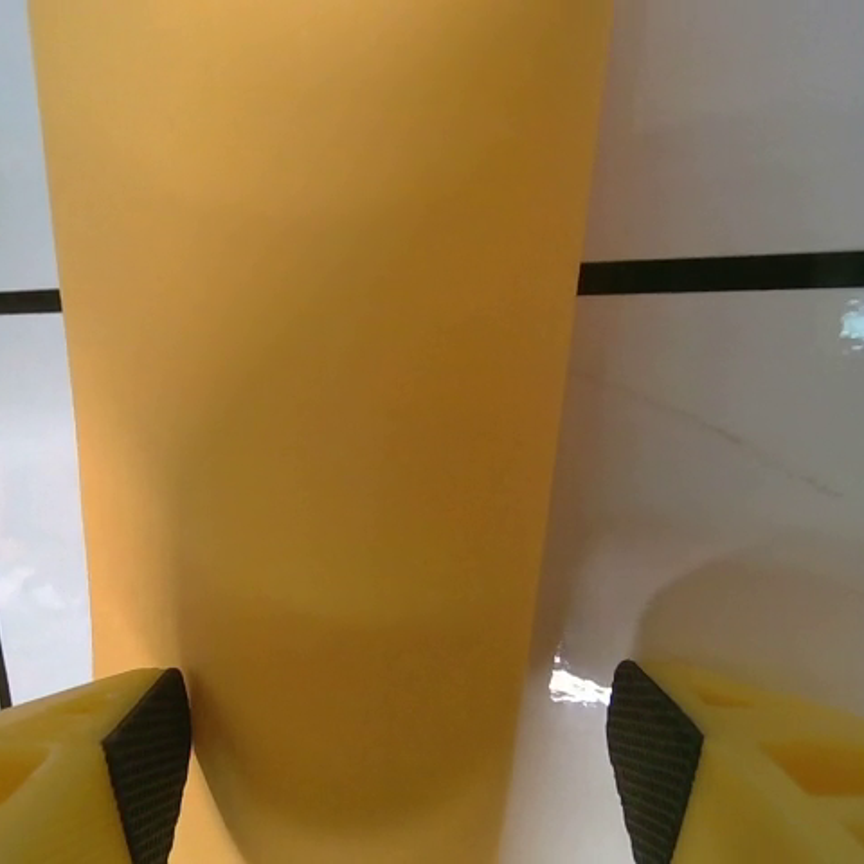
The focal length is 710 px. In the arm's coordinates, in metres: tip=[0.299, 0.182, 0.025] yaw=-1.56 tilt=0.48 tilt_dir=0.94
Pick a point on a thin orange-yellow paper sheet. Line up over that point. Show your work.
Thin orange-yellow paper sheet: pixel (317, 198)
Spot straight below the gripper: (415, 678)
Error right in the picture: about -0.009 m
Error up in the picture: about 0.063 m
Picture right, in the arm's axes = (cos(yaw), sin(yaw)) = (cos(-1.56), sin(-1.56)) = (0.011, -1.000)
Picture up, in the arm's axes = (-sin(yaw), cos(yaw)) = (1.000, 0.011)
Move = error right * picture right + error up * picture up = -0.009 * (0.011, -1.000) + 0.063 * (1.000, 0.011) = (0.063, 0.010) m
Goal = tip + move = (0.299, 0.182) + (0.063, 0.010) = (0.362, 0.192) m
Distance to move = sqrt(0.063^2 + 0.010^2) = 0.064 m
Lined up before moving (within 0.02 m)? 0.064 >= 0.02, so no
